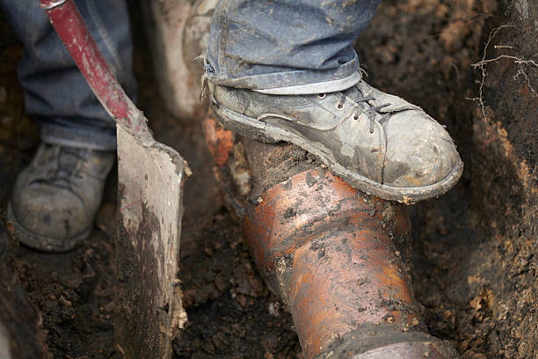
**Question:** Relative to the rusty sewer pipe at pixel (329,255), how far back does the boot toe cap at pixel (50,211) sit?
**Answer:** ~8 inches

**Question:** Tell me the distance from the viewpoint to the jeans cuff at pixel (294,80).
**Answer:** ~34 inches

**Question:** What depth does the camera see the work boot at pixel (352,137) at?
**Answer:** ~34 inches

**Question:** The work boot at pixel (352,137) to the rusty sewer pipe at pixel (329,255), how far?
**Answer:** ~5 inches

